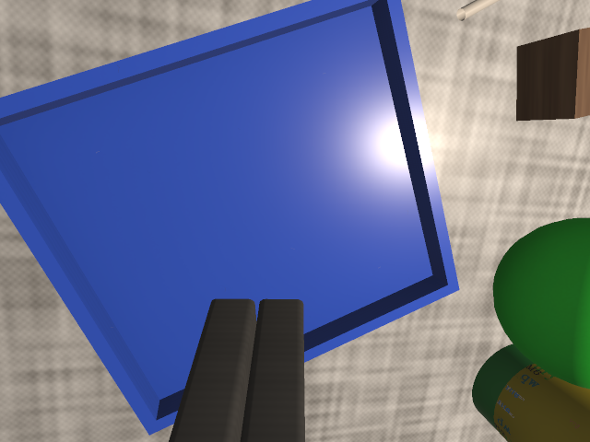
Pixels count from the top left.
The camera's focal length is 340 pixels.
the block located at (554, 77) depth (from camera):
12.8 cm
camera range to the point at (382, 42):
12.2 cm
the point at (542, 108) distance from lens:
13.6 cm
the ball located at (548, 298) depth:
12.1 cm
the tray located at (231, 188) depth (from camera):
12.4 cm
